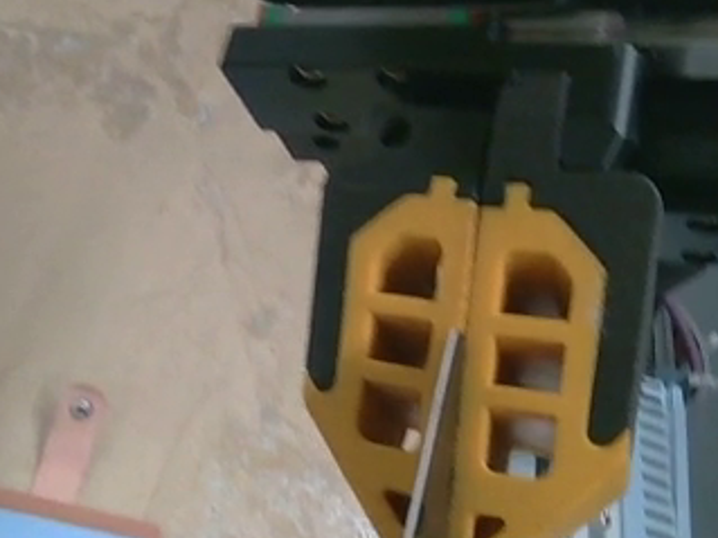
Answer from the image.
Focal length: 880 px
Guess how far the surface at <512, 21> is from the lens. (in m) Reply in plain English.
About 0.147 metres from the camera.
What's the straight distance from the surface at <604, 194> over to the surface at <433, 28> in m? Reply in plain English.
Approximately 0.041 metres.
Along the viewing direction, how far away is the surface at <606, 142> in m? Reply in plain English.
Close to 0.136 metres.
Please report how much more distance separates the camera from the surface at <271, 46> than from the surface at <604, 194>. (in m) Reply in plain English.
Depth difference is 0.022 metres.
